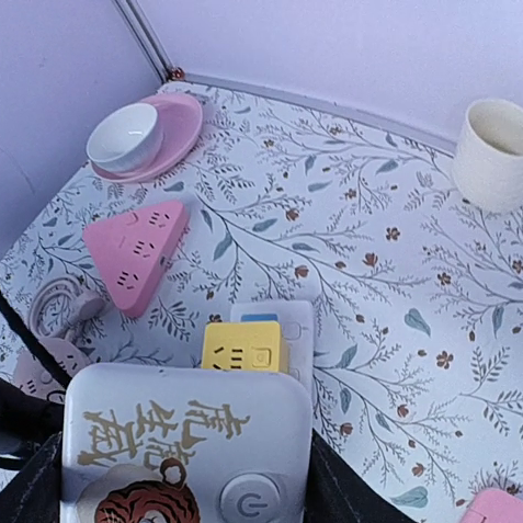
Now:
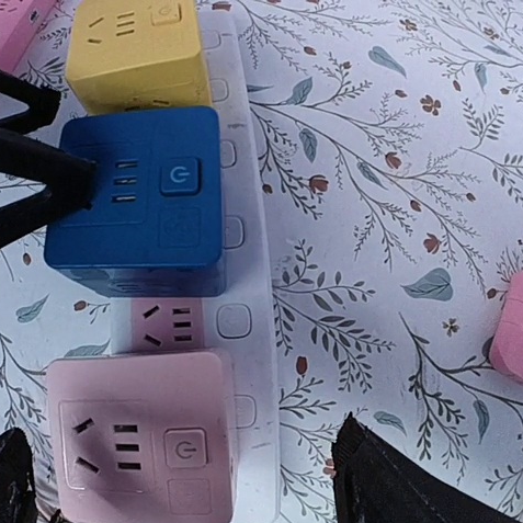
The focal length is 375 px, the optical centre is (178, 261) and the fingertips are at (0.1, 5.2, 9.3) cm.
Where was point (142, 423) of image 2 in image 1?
out of view
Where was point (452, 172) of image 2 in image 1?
[447, 416]
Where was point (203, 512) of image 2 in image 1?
out of view
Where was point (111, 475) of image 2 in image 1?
out of view
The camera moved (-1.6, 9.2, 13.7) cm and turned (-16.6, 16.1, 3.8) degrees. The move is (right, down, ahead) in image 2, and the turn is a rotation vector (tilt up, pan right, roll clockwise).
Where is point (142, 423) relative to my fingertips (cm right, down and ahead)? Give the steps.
Same point in image 1: out of view, so can't triangulate
Depth by eye ≈ 10.7 cm
Right of the camera ≈ -1.1 cm
Down from the camera ≈ 5.0 cm
From the fingertips = (right, down, depth) - fingertips = (-1.1, 5.0, 10.7) - (0.1, 5.2, 9.3) = (-1.2, -0.2, 1.4) cm
Between the fingers? maybe
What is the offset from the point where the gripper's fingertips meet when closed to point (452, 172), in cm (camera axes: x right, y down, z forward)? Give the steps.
Same point in image 1: (447, 416)
Lens distortion: too large to triangulate
Depth by eye ≈ 18.8 cm
Right of the camera ≈ 17.3 cm
Down from the camera ≈ -5.6 cm
From the fingertips = (right, down, depth) - fingertips = (17.3, -5.6, 18.8) - (0.1, 5.2, 9.3) = (17.2, -10.8, 9.5) cm
Between the fingers? no
